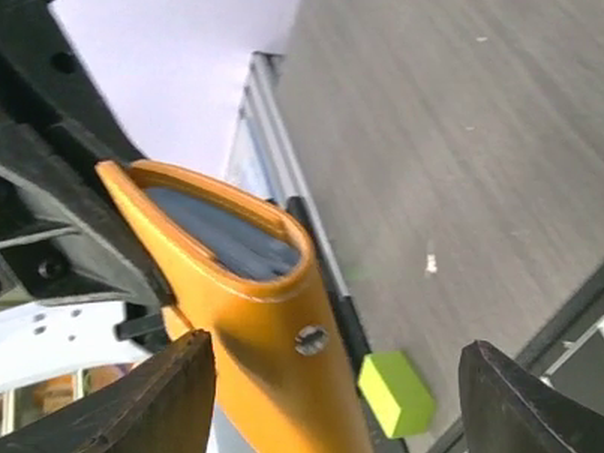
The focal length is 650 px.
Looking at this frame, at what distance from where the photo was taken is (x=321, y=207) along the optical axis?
0.54 meters

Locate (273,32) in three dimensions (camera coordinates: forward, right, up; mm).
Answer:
(704, -28, 204)

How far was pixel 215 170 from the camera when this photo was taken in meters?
0.82

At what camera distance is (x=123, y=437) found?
85 millimetres

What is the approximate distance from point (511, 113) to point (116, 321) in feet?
1.00

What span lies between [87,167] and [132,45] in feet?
1.74

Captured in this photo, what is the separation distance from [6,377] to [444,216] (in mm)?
330

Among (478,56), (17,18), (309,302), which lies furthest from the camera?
(478,56)

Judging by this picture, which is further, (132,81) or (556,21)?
(132,81)

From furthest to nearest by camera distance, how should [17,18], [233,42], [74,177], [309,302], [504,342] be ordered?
[233,42], [504,342], [17,18], [74,177], [309,302]

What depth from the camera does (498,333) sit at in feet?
1.04

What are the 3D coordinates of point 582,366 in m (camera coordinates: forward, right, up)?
(0.235, 0.106, -0.053)

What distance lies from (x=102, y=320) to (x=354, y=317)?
18.0 cm

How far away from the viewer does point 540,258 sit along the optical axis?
288 mm

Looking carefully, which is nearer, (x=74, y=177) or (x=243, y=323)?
(x=243, y=323)

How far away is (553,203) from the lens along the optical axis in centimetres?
28.1

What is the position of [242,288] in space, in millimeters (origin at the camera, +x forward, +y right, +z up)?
(122, -11, -12)

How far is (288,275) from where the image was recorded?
123mm

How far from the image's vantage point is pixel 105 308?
1.548ft

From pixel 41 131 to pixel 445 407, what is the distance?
10.21 inches

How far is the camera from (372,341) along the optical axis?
44.9 cm

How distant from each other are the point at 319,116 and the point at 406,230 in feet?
0.58

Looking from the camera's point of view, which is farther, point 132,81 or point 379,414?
point 132,81
